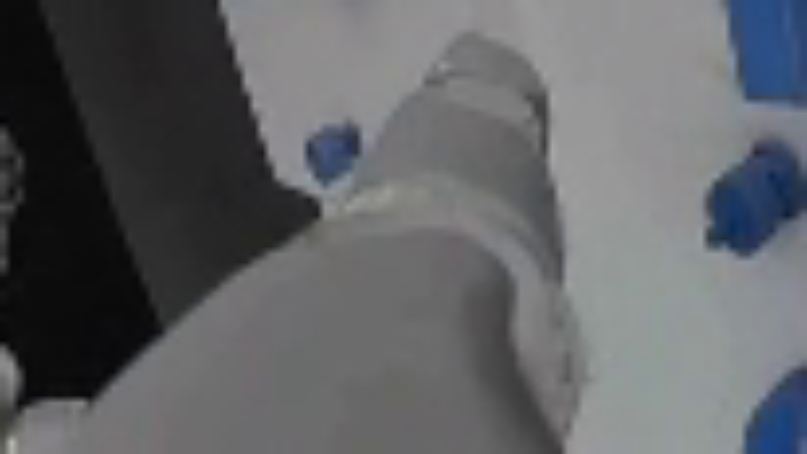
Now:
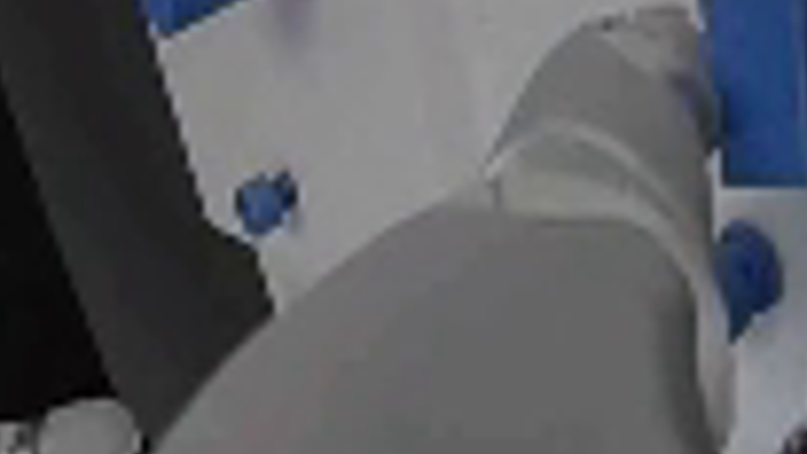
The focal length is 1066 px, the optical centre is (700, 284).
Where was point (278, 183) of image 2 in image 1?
[344, 133]
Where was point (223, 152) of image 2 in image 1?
[294, 108]
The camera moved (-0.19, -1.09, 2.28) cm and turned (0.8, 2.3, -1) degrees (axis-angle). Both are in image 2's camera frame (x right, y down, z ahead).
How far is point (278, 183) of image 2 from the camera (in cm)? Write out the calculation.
In image 1: (344, 133)
Lens distortion: too large to triangulate
Depth by eye ≈ 25.7 cm
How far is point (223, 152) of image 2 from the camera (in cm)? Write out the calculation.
In image 1: (294, 108)
Lens distortion: too large to triangulate
Depth by eye ≈ 28.2 cm
